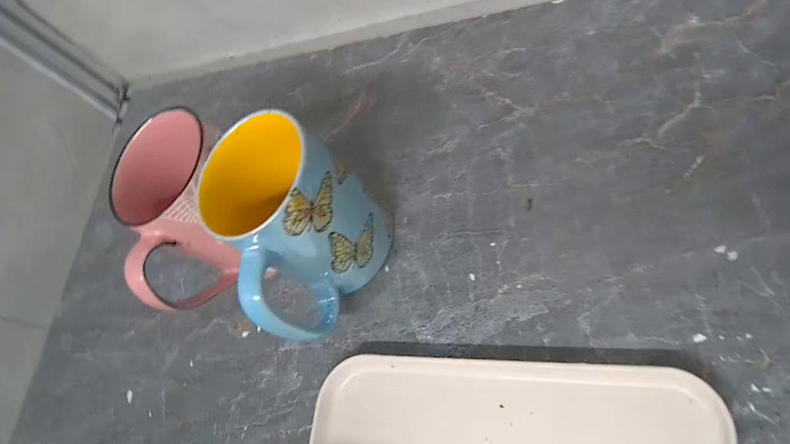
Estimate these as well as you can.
Query: Taking the pink mug at x=157, y=173 as reference, does the blue butterfly mug at x=312, y=218 lie to the right or left of it in the picture?
(1) right
(2) left
Result: 1
Query: Does the width of the blue butterfly mug at x=312, y=218 exceed 200 millimeters?
(1) Yes
(2) No
Result: 2
